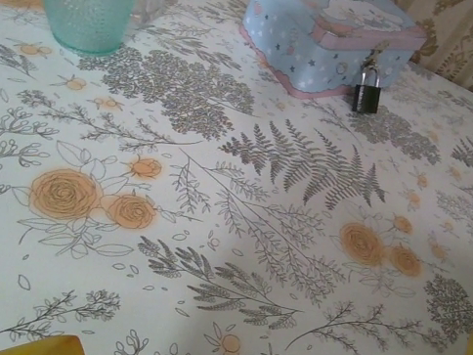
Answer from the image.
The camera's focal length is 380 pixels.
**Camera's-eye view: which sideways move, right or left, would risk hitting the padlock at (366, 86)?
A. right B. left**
A

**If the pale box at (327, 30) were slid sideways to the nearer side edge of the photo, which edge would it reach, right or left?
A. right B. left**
A

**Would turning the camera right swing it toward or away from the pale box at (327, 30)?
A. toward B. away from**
A

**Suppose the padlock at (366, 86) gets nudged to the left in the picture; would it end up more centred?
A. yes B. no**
A

